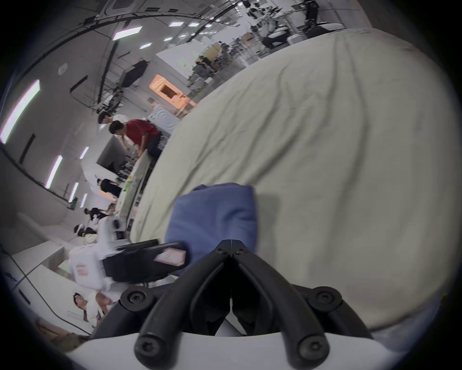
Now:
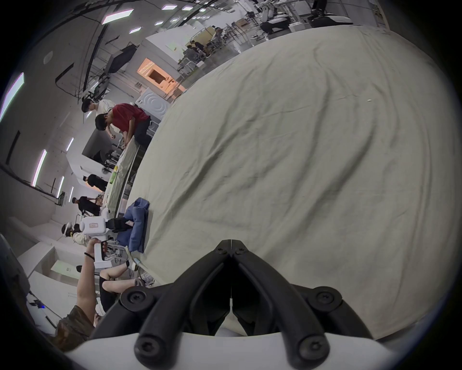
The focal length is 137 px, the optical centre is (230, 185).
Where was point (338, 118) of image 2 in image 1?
[272, 131]
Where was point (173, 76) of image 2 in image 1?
[183, 92]
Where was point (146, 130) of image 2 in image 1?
[157, 144]
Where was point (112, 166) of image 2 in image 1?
[126, 176]
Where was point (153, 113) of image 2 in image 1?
[164, 129]
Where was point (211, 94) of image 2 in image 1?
[204, 116]
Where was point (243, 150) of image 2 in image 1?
[211, 162]
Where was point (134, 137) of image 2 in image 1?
[146, 150]
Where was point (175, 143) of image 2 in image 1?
[176, 158]
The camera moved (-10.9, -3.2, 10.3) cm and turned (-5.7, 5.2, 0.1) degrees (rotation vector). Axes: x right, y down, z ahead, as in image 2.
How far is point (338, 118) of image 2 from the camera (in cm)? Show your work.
Match in image 1: (272, 131)
Lens distortion: too large to triangulate
Estimated depth ≈ 15.6 cm
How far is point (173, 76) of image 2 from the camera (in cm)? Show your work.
Match in image 1: (183, 92)
Lens distortion: too large to triangulate
Estimated depth ≈ 498.3 cm
